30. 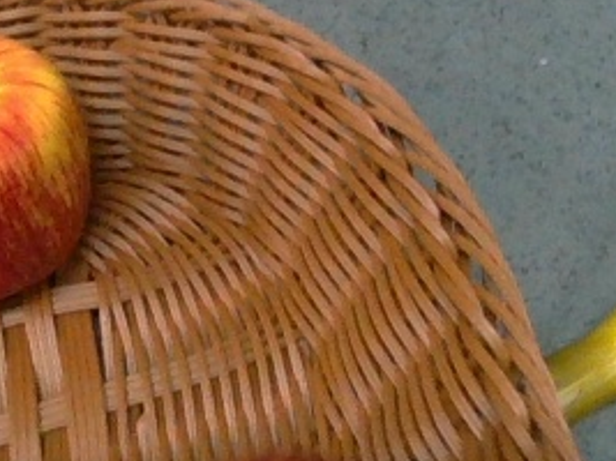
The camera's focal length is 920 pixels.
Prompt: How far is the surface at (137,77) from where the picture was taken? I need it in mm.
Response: About 270 millimetres

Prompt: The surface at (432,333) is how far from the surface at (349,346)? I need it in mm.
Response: About 29 millimetres

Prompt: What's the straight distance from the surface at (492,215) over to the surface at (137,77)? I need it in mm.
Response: About 121 millimetres

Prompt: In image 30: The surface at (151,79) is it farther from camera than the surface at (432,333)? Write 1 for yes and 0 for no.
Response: 1

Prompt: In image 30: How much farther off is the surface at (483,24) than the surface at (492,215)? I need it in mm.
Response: About 53 millimetres

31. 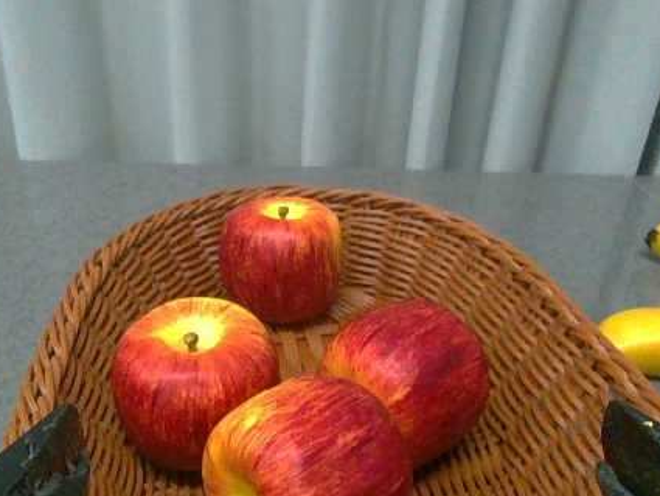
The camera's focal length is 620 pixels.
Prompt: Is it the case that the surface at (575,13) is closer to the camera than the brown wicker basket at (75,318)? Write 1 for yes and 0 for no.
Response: 0

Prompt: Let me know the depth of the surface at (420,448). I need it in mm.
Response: About 243 millimetres

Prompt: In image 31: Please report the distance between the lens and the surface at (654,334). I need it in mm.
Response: About 351 millimetres

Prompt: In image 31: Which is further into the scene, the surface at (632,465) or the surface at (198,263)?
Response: The surface at (198,263)

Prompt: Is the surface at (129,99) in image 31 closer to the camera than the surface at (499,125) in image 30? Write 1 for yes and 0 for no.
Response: 0

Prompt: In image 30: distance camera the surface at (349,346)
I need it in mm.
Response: About 241 millimetres

